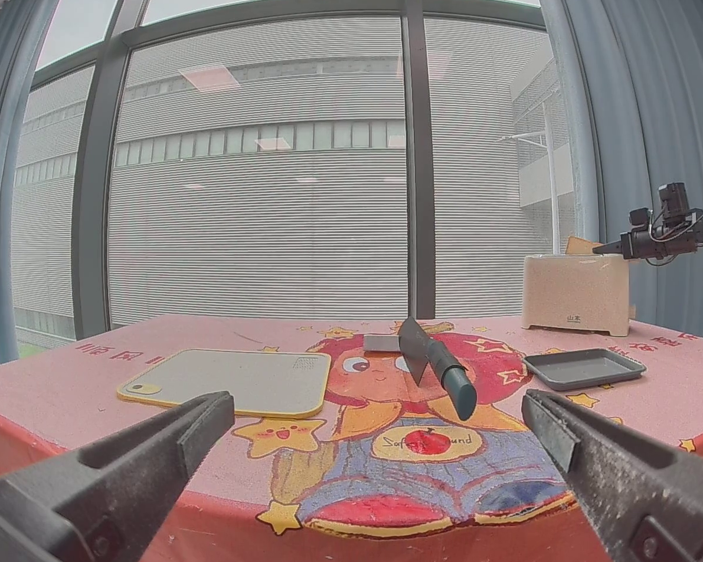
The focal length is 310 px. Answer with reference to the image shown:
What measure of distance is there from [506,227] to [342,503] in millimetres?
1136

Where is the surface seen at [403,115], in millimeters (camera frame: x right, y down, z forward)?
(206, -663, 1108)

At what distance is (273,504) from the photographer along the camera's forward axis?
18.6 cm

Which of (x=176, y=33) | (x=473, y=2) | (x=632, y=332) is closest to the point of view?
(x=632, y=332)

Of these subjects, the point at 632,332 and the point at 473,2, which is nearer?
the point at 632,332

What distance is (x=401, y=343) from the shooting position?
0.49 meters

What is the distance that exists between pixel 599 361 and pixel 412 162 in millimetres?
843

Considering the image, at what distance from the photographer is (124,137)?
3.972 feet

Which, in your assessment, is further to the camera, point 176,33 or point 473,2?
point 176,33

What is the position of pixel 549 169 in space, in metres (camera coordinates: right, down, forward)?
(0.800, -0.437, 1.038)

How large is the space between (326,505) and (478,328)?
55.5 centimetres

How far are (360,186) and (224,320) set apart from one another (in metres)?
0.71

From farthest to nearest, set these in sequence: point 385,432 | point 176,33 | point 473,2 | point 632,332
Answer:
point 176,33
point 473,2
point 632,332
point 385,432

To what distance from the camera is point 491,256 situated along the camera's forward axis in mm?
1099

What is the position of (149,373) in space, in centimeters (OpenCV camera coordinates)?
(-28.3, 13.5, 38.3)

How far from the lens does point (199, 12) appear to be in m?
1.03

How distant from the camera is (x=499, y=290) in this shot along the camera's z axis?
1.11 m

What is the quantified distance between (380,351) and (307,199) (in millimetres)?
822

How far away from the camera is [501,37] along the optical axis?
38.83 inches

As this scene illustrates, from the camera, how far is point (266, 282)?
3.990ft

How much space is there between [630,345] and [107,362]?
0.88 m

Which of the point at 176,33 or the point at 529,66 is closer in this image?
the point at 529,66

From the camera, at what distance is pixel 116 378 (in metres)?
0.36
